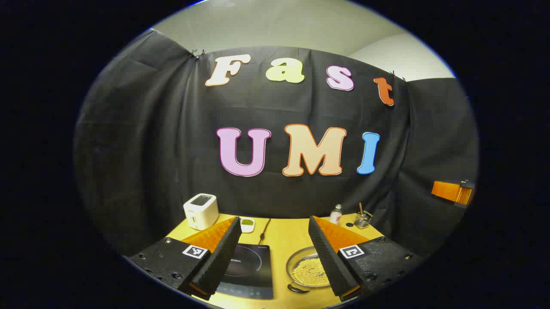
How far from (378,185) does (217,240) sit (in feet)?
3.202

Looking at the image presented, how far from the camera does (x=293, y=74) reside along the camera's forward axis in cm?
68.7

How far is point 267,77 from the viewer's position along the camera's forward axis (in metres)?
0.688

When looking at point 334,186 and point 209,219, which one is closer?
point 209,219

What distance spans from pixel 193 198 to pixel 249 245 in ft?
1.265

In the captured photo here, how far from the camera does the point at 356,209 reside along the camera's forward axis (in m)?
0.741

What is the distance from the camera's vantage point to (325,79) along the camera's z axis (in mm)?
687

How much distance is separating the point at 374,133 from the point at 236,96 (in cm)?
87.6

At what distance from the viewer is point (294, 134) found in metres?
0.694

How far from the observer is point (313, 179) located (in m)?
0.732

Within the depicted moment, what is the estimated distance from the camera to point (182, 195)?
71.9 cm

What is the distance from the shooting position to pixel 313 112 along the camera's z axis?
695mm

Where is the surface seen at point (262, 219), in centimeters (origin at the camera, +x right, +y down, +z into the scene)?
(-7.9, 41.4, 73.6)

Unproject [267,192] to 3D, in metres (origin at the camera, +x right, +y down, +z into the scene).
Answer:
(-0.043, 0.221, 0.737)

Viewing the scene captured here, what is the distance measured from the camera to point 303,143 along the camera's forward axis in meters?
0.695

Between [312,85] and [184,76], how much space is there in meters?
0.852

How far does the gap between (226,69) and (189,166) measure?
2.446 ft

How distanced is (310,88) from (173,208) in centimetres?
125.5

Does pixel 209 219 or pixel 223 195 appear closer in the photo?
pixel 209 219

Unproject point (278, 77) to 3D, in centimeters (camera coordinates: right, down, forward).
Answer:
(1.7, -54.1, 68.7)
